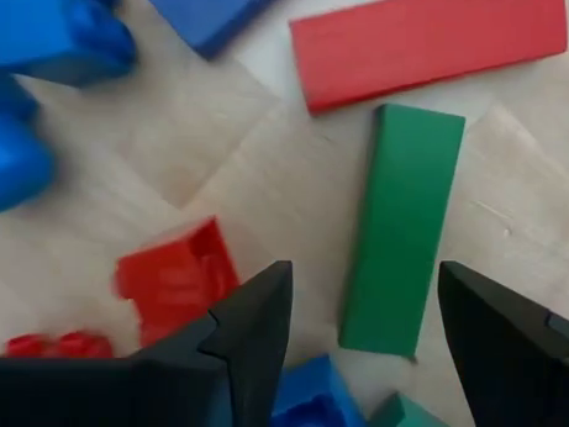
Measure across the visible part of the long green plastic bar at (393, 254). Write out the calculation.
Physical size ≈ 7.6 cm
Endpoints: (375, 351), (421, 109)
Size in pixels = √((421 − 375)² + (351 − 109)²) = 246 px
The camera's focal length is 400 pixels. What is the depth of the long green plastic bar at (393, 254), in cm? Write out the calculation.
Depth = focal length × physical size / size in pixels = 400 × 7.6 / 246 = 12.4 cm
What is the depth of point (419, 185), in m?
0.117
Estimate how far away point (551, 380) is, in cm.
6.0
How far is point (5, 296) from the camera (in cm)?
13.2
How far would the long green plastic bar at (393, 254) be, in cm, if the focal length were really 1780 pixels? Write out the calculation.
Depth = focal length × physical size / size in pixels = 1780 × 7.6 / 246 = 55.0 cm
